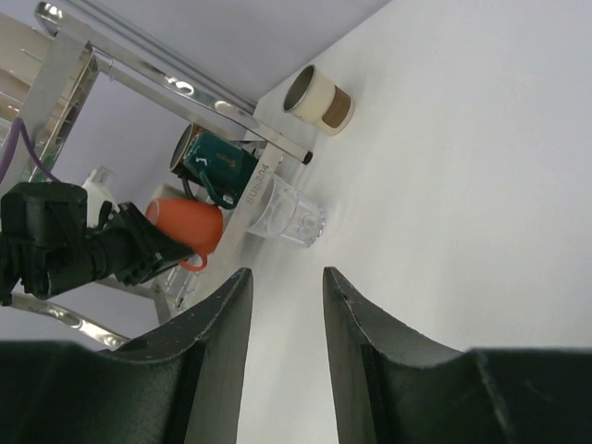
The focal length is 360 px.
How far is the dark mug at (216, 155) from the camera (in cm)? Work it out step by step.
True size ~ 8.2 cm
Edge pixels: (201, 185), (225, 140)
Size in pixels = sqrt((225 - 201)**2 + (185 - 140)**2) = 51 px
Distance = focal length * true size / size in pixels = 360 * 8.2 / 51 = 57.9 cm
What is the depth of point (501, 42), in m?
0.351
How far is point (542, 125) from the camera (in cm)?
28.2
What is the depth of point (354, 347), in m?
0.075
